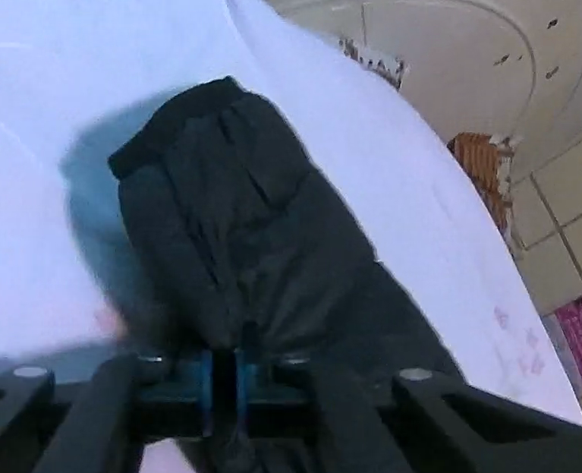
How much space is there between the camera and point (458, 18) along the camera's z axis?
1.044 meters

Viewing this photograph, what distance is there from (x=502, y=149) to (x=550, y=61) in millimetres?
393

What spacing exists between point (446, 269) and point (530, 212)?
220.8cm

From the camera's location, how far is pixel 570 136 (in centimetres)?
215.3

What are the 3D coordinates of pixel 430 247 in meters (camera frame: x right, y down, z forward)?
(0.098, 0.008, 0.390)

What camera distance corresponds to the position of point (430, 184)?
47.4 centimetres

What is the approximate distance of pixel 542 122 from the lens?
1.797m

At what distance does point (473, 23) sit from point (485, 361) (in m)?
0.919

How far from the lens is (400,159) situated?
0.437 m

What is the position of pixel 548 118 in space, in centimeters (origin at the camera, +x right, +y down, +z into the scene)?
(89.6, -38.8, 178.5)

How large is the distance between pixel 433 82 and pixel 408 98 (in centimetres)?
7.1

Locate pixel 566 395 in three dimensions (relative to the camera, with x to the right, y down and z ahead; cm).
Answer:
(28.3, 16.3, 51.4)

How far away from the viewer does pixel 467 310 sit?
1.281ft

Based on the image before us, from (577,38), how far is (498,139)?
46.3 centimetres

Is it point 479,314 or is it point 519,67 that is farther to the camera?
point 519,67

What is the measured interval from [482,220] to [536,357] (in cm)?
15.7

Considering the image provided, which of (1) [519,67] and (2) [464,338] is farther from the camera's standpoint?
(1) [519,67]

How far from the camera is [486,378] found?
36.5cm

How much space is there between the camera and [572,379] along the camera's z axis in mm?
2222

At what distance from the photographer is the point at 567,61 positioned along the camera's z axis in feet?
4.736
